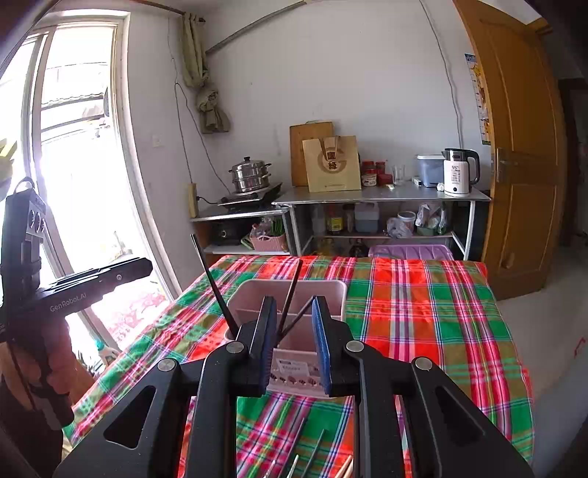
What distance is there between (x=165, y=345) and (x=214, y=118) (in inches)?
64.39

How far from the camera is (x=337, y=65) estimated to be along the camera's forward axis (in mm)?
1133

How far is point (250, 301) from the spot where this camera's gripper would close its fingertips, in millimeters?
206

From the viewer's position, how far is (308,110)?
1.350 m

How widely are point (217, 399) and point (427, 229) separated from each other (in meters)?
1.520

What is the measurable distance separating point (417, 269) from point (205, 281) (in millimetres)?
562

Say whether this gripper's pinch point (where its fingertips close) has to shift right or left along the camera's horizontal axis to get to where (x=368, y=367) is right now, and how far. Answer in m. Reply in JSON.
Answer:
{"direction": "right", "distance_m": 0.024}

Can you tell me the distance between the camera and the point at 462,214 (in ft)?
3.585

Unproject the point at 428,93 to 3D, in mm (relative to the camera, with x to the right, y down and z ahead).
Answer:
(878, -991, 1012)

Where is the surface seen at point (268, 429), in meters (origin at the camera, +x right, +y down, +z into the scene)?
(-0.032, 0.242, 0.227)

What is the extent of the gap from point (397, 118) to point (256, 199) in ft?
3.438

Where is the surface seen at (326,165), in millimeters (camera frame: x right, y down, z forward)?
(194, -463, 1225)

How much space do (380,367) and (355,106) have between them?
5.139 ft

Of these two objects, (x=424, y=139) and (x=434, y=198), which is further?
(x=424, y=139)

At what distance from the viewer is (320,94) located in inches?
50.17

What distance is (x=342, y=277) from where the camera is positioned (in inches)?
20.41

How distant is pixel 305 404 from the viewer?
258 millimetres

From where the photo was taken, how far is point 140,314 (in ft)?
5.041

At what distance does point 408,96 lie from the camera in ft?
3.529

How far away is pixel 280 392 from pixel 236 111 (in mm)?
1784

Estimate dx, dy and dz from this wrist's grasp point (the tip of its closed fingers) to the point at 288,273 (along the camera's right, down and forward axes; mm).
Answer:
(-11, 30, 451)

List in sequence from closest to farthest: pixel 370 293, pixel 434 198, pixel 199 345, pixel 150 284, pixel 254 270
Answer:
1. pixel 199 345
2. pixel 370 293
3. pixel 254 270
4. pixel 434 198
5. pixel 150 284

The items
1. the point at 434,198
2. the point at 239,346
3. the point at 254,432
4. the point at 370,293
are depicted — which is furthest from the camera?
the point at 434,198

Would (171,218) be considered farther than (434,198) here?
Yes

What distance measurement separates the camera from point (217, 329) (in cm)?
42.7

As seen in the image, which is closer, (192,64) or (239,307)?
(239,307)

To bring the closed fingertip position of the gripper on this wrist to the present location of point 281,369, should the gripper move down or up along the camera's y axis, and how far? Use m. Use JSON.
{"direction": "down", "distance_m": 0.119}
